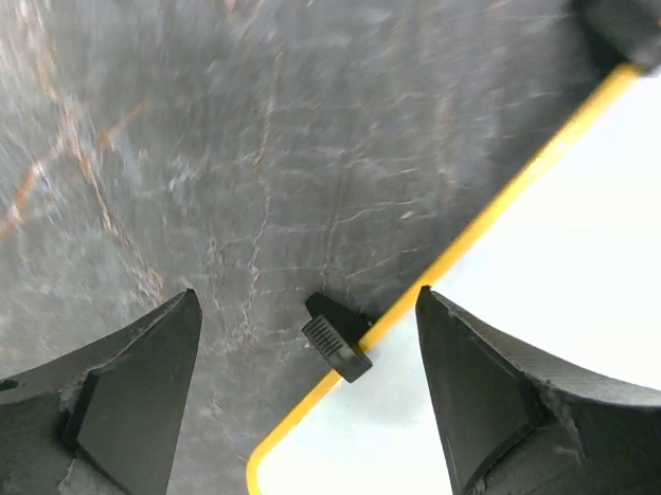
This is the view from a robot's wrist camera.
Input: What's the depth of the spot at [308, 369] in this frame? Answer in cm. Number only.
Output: 23.3
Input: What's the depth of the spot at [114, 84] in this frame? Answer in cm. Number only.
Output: 13.4
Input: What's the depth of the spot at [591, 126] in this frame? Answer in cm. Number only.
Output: 16.6
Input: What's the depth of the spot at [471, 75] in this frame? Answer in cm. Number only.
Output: 17.2
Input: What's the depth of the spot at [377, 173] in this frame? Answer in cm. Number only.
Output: 18.2
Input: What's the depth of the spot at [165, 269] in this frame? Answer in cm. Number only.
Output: 17.4
